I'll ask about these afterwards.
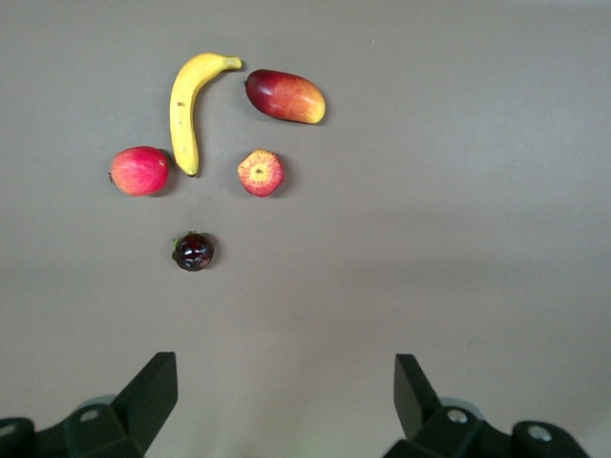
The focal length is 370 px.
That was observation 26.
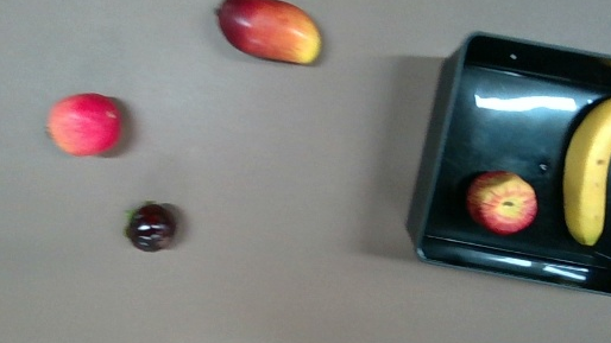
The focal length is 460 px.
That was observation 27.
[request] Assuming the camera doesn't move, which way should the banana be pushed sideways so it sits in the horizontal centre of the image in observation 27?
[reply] left
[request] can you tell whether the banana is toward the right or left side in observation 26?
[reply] left
